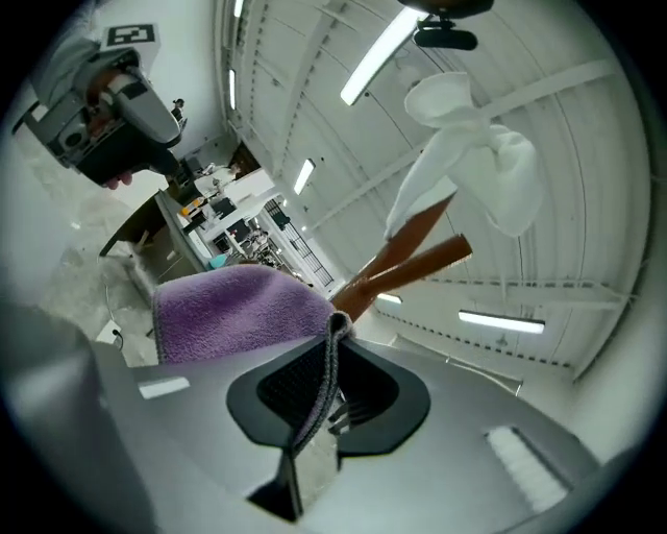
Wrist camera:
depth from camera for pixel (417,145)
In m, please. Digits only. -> 1.29
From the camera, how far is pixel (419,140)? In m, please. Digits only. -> 1.24
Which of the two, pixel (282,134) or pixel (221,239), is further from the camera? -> pixel (221,239)
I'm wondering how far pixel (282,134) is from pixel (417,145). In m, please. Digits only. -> 2.62
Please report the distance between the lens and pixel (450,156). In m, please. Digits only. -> 0.11
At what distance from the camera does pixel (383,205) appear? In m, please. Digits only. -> 2.23
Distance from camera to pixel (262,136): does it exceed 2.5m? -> yes
